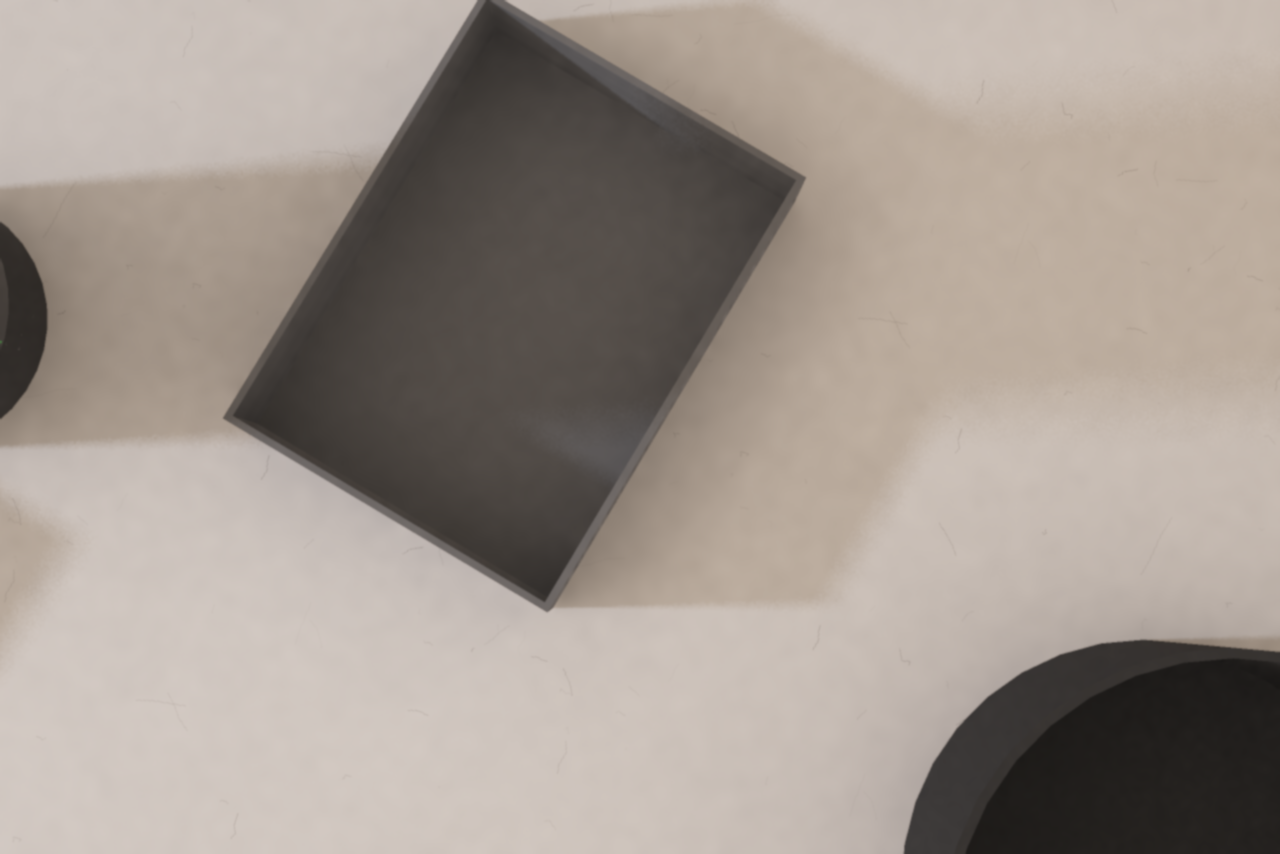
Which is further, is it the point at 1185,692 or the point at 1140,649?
the point at 1185,692

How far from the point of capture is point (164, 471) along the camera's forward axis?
2.074 ft

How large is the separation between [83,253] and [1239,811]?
43.2 cm

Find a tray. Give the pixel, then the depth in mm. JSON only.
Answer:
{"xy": [516, 300], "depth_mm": 633}

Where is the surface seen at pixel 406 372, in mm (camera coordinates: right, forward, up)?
(-79, 631, 18)

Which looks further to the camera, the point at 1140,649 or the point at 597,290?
the point at 597,290

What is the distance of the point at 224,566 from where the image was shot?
0.63 m

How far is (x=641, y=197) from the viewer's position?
635 mm

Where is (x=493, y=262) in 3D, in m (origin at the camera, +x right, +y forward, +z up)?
(-0.050, 0.634, 0.056)

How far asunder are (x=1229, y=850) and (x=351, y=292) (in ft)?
1.14

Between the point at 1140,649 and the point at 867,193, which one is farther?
the point at 867,193

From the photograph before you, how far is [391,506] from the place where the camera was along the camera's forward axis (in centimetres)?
61.3

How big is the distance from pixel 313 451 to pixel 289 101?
121mm

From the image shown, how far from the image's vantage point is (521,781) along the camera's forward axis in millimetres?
626

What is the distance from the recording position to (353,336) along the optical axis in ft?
2.07

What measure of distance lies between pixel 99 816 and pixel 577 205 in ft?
0.85

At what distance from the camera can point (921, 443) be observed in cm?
63.3

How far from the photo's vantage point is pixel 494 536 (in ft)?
2.06
